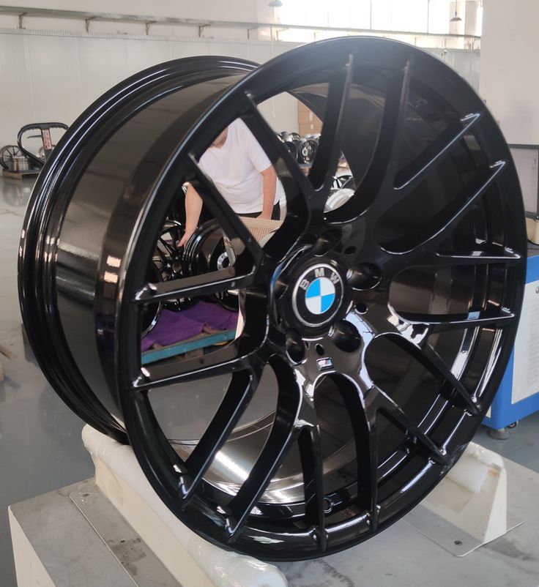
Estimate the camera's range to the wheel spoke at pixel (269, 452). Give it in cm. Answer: 105.9 centimeters
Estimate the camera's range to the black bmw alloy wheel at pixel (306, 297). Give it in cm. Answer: 100.9 centimeters
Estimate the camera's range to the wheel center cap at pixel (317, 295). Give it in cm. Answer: 101.7 centimeters
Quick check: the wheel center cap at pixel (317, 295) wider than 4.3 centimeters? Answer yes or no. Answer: yes
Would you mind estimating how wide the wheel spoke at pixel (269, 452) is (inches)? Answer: 1.0 inches
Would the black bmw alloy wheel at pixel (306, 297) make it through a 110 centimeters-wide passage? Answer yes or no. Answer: yes
